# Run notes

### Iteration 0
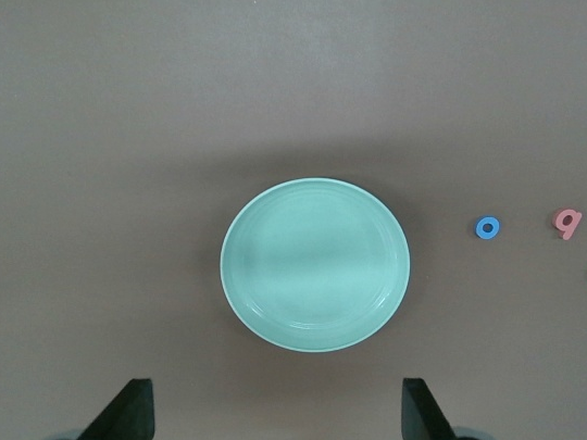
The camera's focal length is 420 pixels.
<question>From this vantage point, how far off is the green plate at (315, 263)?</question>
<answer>about 0.459 metres</answer>

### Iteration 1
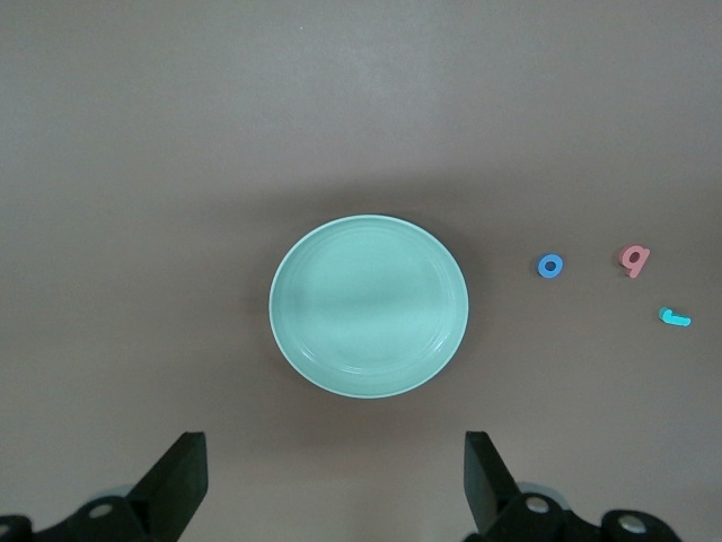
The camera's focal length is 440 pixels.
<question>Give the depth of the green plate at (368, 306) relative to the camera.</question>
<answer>about 0.455 metres</answer>
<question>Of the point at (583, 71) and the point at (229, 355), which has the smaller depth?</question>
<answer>the point at (583, 71)</answer>
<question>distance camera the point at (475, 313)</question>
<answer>about 0.463 metres</answer>
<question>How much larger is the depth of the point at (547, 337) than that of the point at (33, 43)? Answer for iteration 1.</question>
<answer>about 0.096 metres</answer>

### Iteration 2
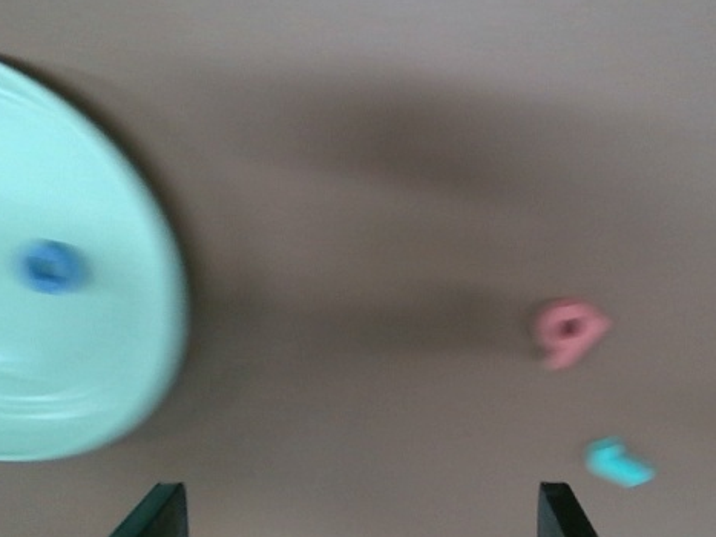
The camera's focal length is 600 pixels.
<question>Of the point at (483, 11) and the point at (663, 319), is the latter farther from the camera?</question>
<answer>yes</answer>
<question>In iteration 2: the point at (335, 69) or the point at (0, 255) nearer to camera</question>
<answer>the point at (335, 69)</answer>

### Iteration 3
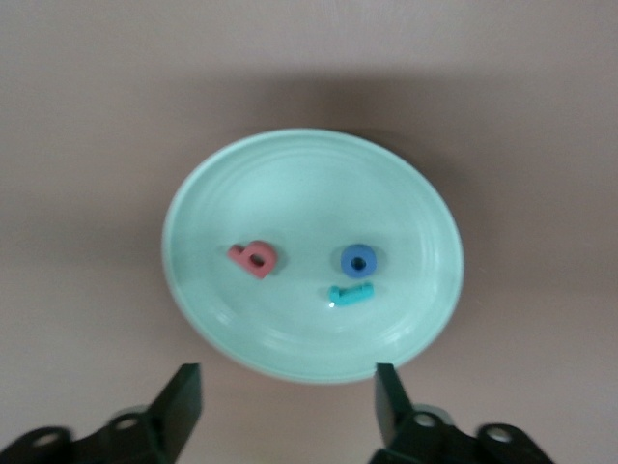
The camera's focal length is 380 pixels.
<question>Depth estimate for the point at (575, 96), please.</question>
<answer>about 0.209 metres</answer>
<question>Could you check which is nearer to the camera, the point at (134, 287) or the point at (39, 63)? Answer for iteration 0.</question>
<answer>the point at (39, 63)</answer>
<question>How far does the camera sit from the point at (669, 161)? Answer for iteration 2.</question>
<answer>about 0.244 metres</answer>
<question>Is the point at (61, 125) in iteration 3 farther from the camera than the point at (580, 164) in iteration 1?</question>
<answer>no</answer>
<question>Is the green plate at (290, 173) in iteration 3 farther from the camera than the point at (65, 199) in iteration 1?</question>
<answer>no</answer>
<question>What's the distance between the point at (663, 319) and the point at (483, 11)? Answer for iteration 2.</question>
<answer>about 0.164 metres</answer>
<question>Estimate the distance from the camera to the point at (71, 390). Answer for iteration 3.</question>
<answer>about 0.374 metres</answer>
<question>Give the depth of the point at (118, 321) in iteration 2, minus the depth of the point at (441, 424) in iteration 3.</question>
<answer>0.181 metres</answer>
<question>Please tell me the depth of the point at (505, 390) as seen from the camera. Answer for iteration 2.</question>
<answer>about 0.295 metres</answer>
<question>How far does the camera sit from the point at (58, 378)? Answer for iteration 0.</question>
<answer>about 0.510 metres</answer>
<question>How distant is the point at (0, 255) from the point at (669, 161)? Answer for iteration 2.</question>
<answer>about 0.303 metres</answer>
